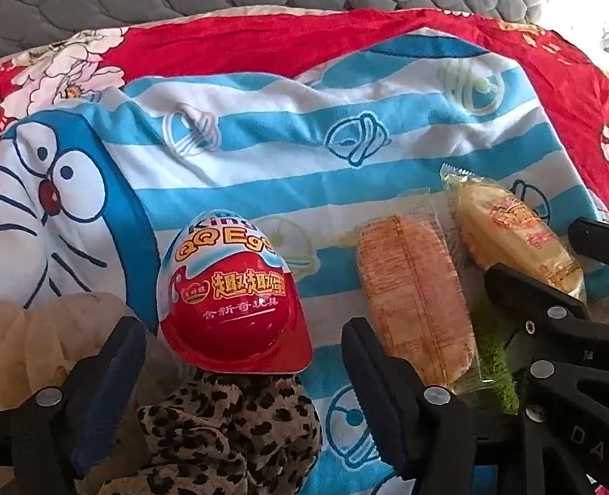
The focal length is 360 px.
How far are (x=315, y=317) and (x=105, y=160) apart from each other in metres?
0.13

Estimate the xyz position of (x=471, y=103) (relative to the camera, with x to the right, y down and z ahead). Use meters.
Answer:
(0.094, -0.076, 0.174)

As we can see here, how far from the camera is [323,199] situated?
190 millimetres

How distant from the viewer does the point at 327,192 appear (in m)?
0.19

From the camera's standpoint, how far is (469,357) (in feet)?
0.42

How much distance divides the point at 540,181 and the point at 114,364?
221mm

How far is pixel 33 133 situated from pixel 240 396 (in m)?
0.16

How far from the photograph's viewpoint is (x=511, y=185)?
7.60 inches

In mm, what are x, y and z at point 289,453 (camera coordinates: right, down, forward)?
(-3, 77, 121)

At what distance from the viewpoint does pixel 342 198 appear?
0.19m

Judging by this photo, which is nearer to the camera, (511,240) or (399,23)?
(511,240)

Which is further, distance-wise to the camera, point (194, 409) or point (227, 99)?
point (227, 99)

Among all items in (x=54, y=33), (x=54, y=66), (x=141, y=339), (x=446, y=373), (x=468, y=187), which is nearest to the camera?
(x=141, y=339)

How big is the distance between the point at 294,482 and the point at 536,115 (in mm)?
228

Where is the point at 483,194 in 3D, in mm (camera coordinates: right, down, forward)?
(93, -25, 170)

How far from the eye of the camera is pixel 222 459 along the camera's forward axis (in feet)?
0.33

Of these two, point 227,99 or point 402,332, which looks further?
point 227,99

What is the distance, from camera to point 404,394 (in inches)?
3.17

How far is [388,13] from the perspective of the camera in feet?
1.03

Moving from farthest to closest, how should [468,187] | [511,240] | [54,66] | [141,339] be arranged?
[54,66]
[468,187]
[511,240]
[141,339]

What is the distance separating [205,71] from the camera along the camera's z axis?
0.23m

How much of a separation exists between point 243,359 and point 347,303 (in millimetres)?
62
